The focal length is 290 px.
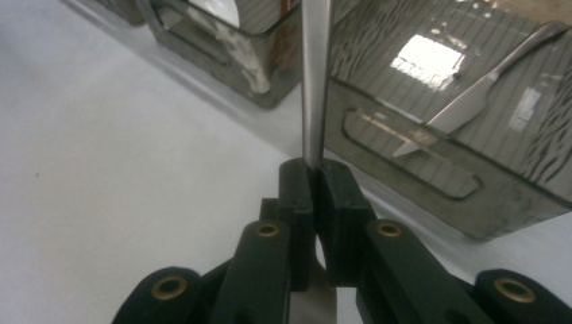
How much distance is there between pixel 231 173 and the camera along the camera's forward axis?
8.79 inches

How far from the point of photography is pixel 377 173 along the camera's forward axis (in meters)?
0.205

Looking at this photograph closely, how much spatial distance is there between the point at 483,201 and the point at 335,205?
126 mm

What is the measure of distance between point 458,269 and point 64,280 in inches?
10.11

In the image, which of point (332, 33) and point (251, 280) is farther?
point (332, 33)

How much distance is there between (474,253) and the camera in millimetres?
191

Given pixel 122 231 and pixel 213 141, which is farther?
pixel 213 141

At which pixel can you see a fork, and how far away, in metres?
(317, 81), 0.082 metres

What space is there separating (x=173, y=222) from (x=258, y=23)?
208 mm

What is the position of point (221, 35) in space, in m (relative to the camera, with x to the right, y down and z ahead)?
(-0.043, -0.086, 0.199)

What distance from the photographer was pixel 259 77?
0.705 ft

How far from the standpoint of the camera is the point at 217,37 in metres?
0.203

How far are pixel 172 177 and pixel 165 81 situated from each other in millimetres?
98

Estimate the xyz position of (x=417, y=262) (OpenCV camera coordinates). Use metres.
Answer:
(0.026, 0.020, 0.058)

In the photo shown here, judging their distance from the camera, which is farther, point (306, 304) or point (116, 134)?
point (116, 134)

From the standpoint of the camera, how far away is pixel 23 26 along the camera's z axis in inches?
12.04

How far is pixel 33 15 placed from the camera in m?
0.313

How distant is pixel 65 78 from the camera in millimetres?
272
